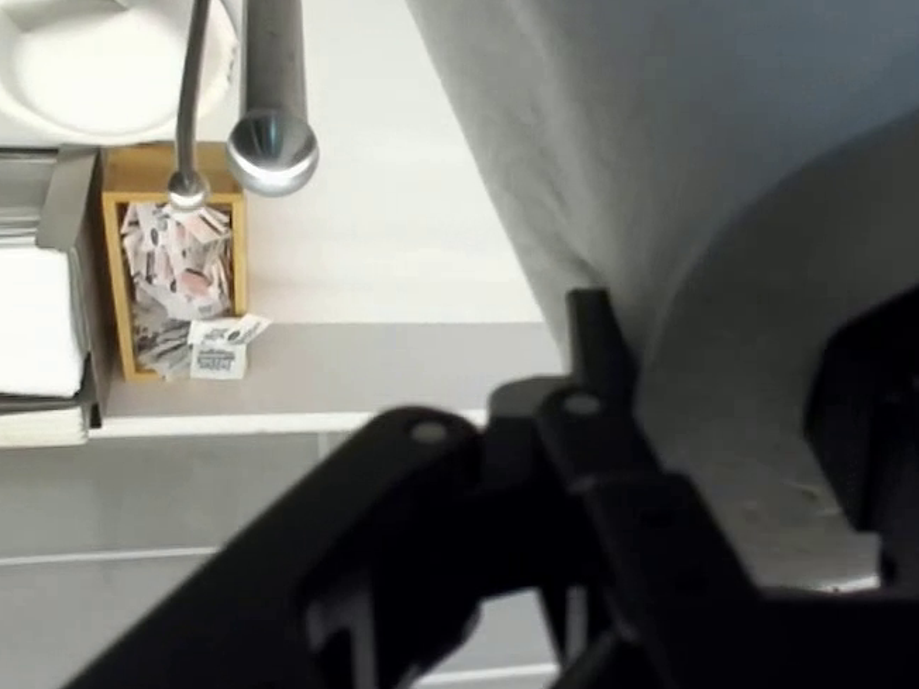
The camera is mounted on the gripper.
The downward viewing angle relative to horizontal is 44 degrees.
